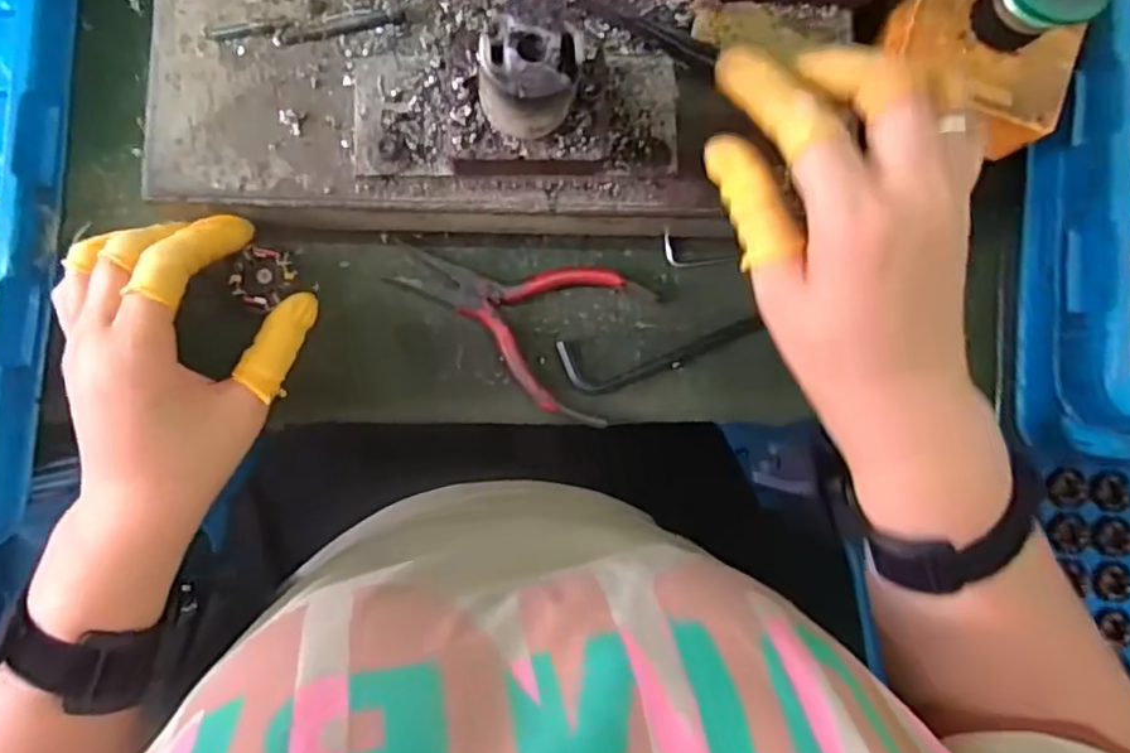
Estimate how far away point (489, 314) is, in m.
0.339
